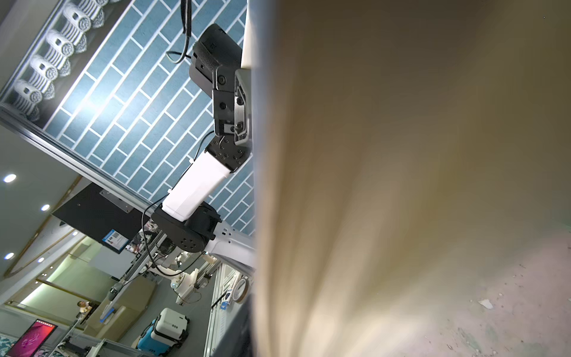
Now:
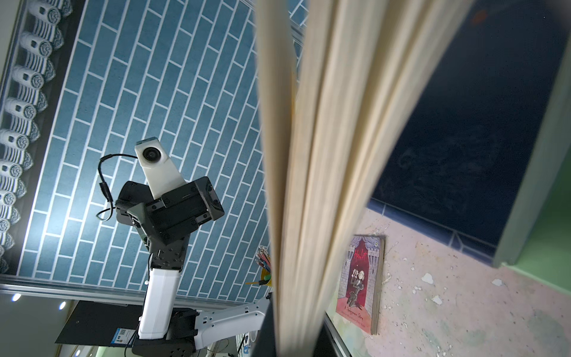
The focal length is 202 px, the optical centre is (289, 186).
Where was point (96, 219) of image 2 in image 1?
[138, 109]
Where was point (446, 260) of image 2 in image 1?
[509, 267]
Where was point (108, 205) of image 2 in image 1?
[154, 100]
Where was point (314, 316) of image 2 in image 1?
moved
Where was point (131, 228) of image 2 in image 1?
[166, 134]
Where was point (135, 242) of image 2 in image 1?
[164, 149]
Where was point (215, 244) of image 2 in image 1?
[235, 187]
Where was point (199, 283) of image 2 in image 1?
hidden
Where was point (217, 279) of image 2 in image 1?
hidden
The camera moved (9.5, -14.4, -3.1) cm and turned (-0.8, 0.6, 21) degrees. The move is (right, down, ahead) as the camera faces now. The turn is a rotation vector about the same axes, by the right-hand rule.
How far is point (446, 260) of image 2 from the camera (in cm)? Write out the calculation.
In image 1: (509, 267)
Lens distortion: small, but non-square pixels can throw off triangulation
Depth ≈ 37.2 cm
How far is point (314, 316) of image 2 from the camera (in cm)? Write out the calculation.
In image 1: it moved, so can't triangulate
Depth ≈ 6.3 cm
